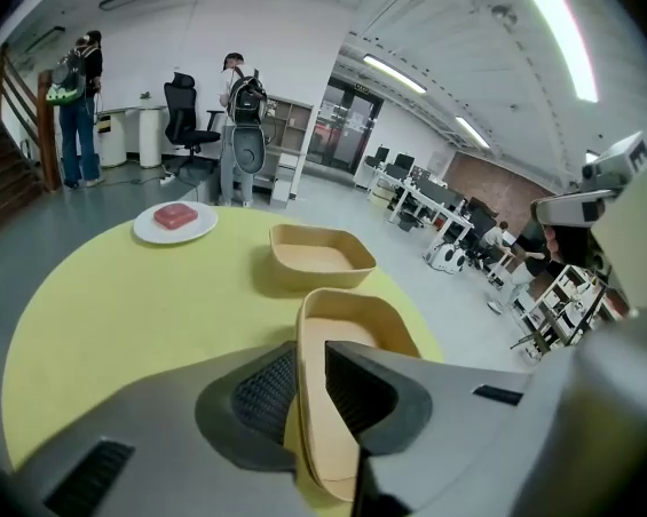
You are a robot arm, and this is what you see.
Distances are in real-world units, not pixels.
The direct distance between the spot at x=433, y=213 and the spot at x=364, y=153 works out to 247 cm.
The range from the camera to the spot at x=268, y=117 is 164 cm.
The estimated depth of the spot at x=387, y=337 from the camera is 18 cm.
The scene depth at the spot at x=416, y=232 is 332 cm.
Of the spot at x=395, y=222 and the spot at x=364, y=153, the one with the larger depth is the spot at x=364, y=153.
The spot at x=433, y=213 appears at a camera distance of 423 cm.
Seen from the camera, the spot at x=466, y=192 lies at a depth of 405 cm.
